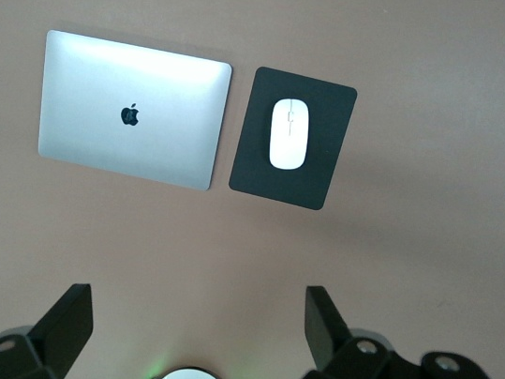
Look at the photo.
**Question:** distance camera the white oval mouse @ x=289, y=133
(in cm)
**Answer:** Approx. 56.6 cm.

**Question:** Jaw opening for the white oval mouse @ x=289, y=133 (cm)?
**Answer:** Approx. 5.8 cm.

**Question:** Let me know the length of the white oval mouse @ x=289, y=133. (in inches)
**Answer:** Approx. 4.4 in.

